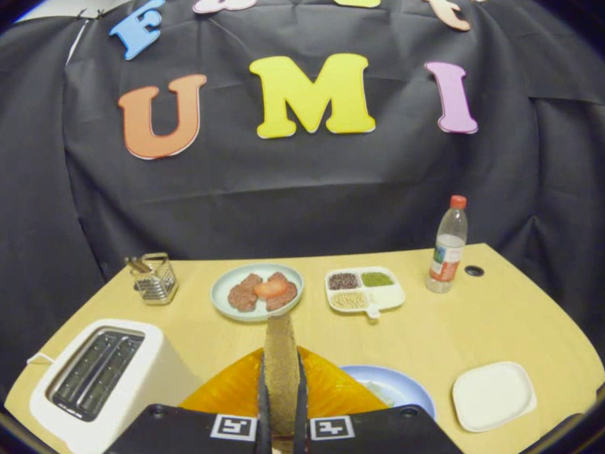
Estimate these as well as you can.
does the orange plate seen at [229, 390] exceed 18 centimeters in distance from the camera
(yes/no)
no
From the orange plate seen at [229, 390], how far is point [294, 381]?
3 centimeters
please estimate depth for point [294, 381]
9 centimeters
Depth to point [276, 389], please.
8 centimeters
